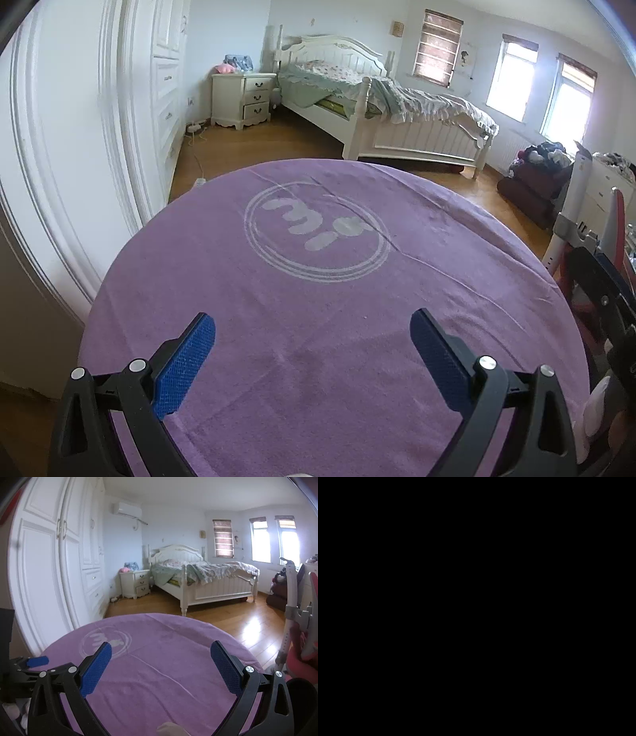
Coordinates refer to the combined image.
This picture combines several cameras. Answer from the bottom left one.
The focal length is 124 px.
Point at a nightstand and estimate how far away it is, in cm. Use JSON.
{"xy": [137, 584], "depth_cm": 261.4}
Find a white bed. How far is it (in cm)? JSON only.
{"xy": [209, 580], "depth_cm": 157.1}
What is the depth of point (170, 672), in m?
0.207
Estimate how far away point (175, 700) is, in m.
0.151
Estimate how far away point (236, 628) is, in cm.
131.6
